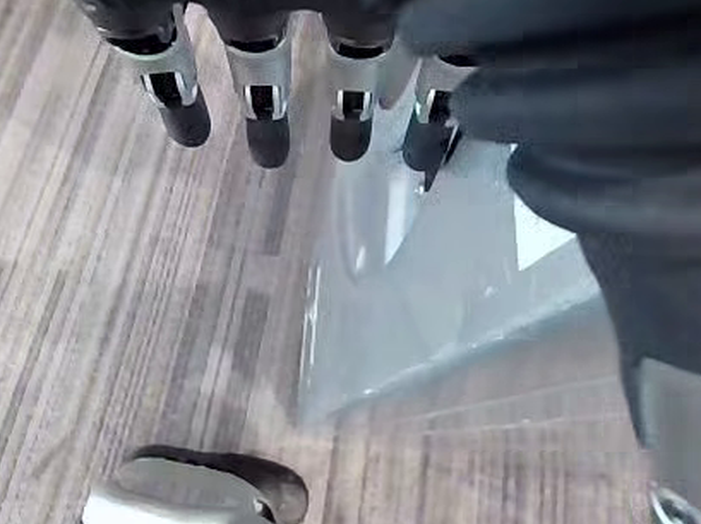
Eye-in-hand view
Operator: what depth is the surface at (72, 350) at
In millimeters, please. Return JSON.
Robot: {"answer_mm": 569}
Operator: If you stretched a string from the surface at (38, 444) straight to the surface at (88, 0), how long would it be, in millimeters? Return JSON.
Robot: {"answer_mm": 573}
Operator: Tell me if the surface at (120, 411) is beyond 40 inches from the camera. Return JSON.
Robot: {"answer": false}
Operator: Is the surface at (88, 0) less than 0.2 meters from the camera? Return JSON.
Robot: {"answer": true}
